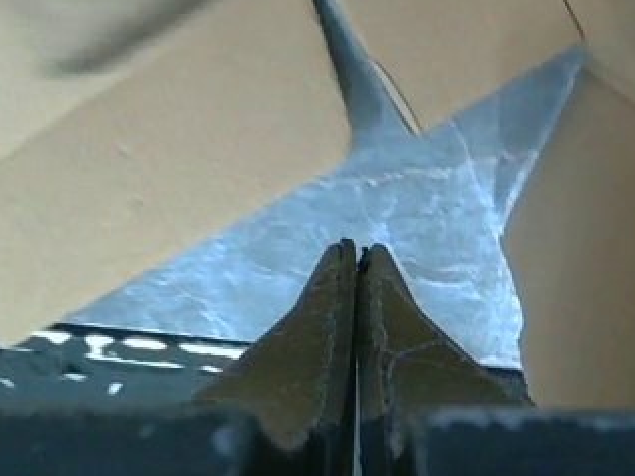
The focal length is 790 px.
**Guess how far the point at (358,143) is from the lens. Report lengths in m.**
~0.247 meters

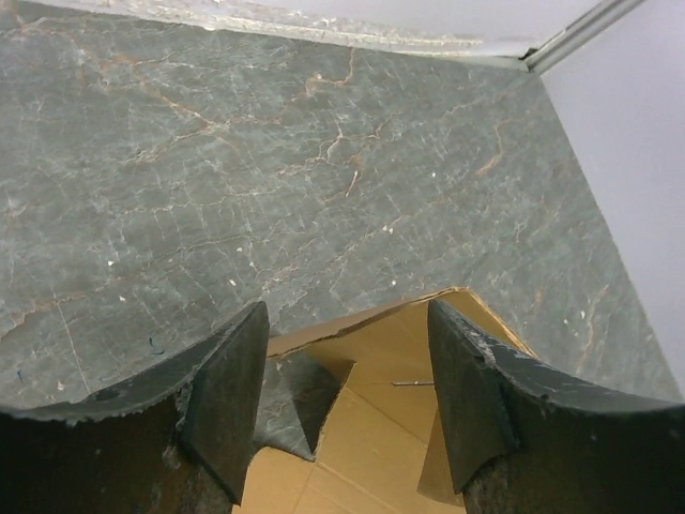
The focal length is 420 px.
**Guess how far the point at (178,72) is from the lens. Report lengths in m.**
~0.331 meters

